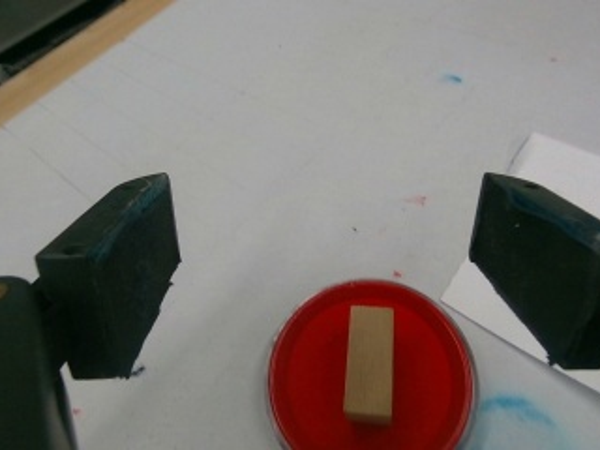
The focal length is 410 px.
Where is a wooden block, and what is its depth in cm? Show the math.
Location: (372, 332)
Edge pixels: (366, 420), (372, 308)
Size in pixels = sqrt((372 - 366)**2 + (420 - 308)**2) = 112 px
Real size ~ 3.6 cm
Depth = focal length * real size / size in pixels = 410 * 3.6 / 112 = 13.2 cm
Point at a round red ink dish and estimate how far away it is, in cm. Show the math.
Location: (432, 360)
Edge pixels: (269, 364), (471, 364)
Size in pixels = 471 - 269 = 202 px
Real size ~ 7.6 cm
Depth = focal length * real size / size in pixels = 410 * 7.6 / 202 = 15.4 cm
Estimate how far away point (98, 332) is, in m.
0.073
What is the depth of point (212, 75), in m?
0.300
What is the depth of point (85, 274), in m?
0.069
